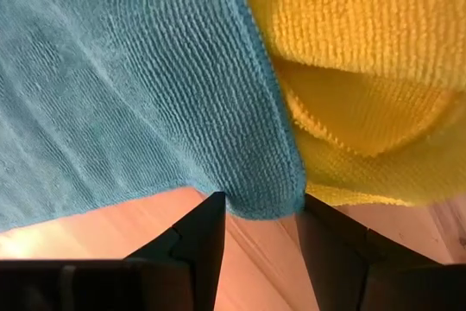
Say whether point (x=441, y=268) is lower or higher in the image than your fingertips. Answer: lower
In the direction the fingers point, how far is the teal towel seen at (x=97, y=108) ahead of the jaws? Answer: 4.8 cm
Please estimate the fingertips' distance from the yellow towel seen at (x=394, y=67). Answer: 6.4 cm
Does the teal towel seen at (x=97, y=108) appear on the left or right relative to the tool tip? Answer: left
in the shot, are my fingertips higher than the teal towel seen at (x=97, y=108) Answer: no
